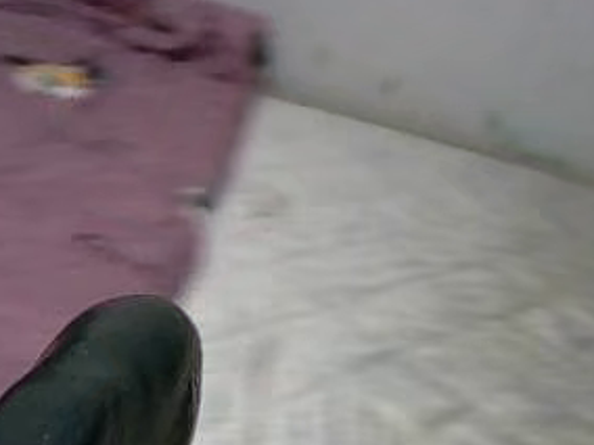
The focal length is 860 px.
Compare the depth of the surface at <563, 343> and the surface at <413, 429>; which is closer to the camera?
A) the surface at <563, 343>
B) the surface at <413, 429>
B)
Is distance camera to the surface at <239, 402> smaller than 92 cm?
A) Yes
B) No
A)
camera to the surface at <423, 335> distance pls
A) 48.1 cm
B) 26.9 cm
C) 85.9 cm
C)
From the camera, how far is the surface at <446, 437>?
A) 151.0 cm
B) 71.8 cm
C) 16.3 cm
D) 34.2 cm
B)
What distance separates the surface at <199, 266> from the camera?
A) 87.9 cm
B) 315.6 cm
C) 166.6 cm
A)
